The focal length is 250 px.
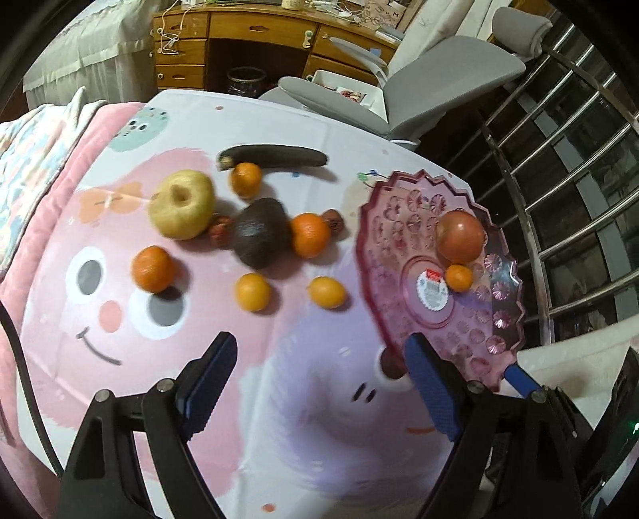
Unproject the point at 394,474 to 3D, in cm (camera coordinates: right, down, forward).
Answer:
(8.8, 23.4, 20.1)

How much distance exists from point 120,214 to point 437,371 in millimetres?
336

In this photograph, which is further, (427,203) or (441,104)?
(441,104)

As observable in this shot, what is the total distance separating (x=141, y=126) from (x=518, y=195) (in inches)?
29.92

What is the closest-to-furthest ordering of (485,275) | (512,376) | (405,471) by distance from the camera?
(512,376) → (405,471) → (485,275)

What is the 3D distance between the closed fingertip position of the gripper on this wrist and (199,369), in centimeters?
6.7

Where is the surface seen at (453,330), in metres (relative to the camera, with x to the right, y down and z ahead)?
(0.176, 0.078, 0.280)

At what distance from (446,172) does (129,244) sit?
21.27 inches

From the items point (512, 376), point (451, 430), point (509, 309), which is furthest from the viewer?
point (509, 309)

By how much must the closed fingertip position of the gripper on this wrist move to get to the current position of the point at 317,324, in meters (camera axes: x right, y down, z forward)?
(-0.001, 0.019, 0.114)

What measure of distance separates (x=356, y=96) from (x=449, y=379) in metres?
0.90

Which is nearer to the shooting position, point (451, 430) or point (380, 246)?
point (451, 430)

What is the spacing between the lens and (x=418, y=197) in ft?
0.94

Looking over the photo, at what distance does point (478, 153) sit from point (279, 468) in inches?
33.22

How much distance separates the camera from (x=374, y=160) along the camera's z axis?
0.36 meters

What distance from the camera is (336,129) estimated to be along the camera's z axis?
1.208 feet

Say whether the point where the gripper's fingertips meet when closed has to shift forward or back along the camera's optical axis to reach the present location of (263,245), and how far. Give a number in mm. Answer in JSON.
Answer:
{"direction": "forward", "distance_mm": 80}

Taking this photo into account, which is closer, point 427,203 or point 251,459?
point 251,459

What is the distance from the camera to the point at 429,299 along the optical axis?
0.29 meters

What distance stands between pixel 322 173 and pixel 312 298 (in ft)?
0.59

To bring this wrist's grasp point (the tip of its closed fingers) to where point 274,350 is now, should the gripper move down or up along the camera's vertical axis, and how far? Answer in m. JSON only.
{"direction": "down", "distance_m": 0.041}

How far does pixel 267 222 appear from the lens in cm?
21.3

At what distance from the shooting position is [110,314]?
0.18m

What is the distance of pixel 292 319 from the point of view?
23.9 cm

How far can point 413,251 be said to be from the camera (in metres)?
0.31

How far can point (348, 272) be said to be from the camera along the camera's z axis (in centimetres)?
27.5

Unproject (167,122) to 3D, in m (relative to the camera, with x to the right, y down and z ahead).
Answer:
(-0.242, -0.239, 0.286)
